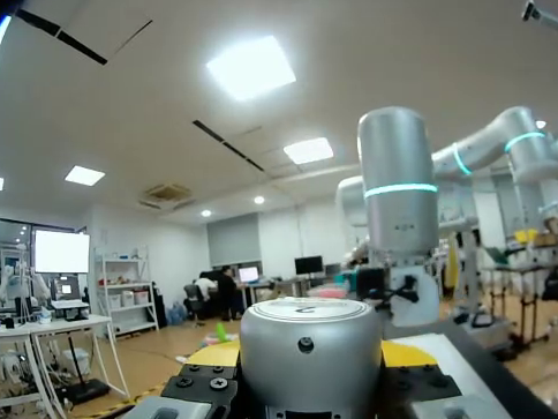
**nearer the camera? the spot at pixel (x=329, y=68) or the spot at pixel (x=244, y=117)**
the spot at pixel (x=329, y=68)

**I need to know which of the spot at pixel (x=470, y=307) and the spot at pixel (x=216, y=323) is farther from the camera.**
the spot at pixel (x=216, y=323)

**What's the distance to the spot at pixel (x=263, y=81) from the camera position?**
around 1.96 m

